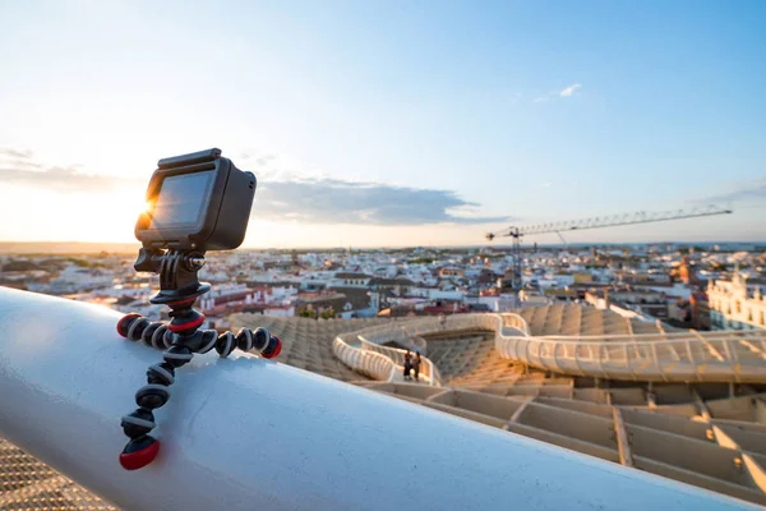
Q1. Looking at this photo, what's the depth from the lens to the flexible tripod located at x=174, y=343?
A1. 0.274m

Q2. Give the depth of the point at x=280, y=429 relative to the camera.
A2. 0.220m

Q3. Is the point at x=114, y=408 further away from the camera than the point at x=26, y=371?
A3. No

